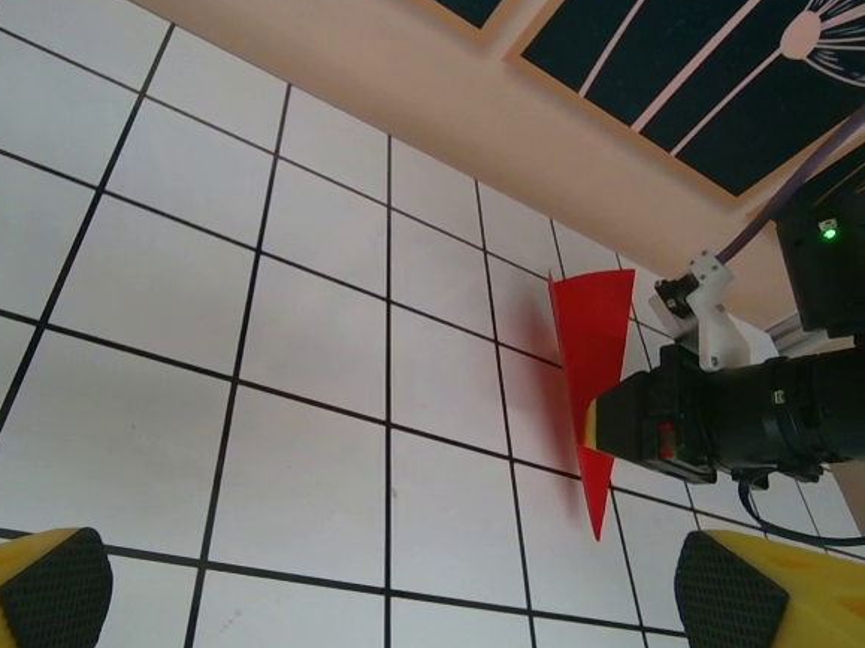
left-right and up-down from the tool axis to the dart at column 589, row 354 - 15.2 cm to the right, 13.5 cm down
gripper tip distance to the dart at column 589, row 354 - 38.6 cm
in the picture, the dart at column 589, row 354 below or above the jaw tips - above
